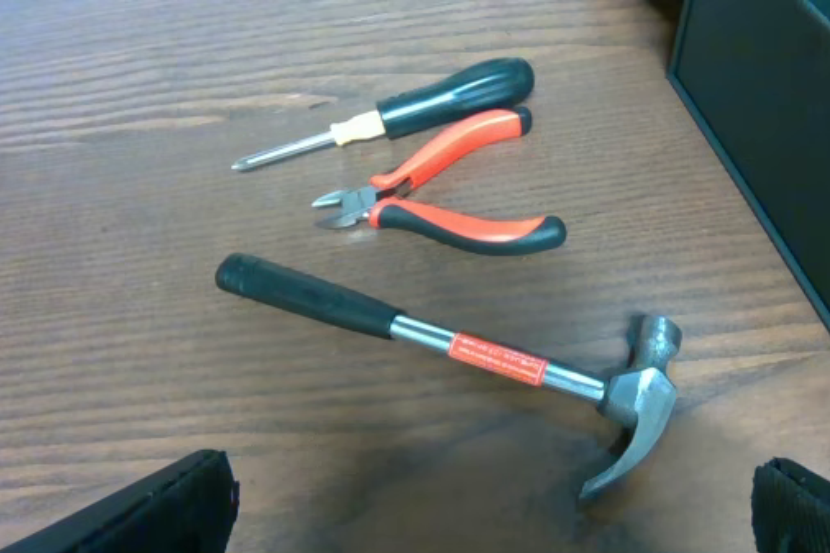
Suppose a pointer is wrongly resting on the red-handled pliers at pixel x=483, y=237 instead of the hammer at pixel x=632, y=396. To fix it, should it slide left or right in the picture? right
Would the screwdriver at pixel x=489, y=84 need a longer hook than the hammer at pixel x=632, y=396 to pull it in to the camera? yes
If a sonar at the camera pinged, whose echo would come back first, the hammer at pixel x=632, y=396 or the screwdriver at pixel x=489, y=84? the hammer
If this photo were rotated a quarter turn counterclockwise, would the hammer at pixel x=632, y=396 end up below or above the screwdriver at pixel x=489, y=84? above
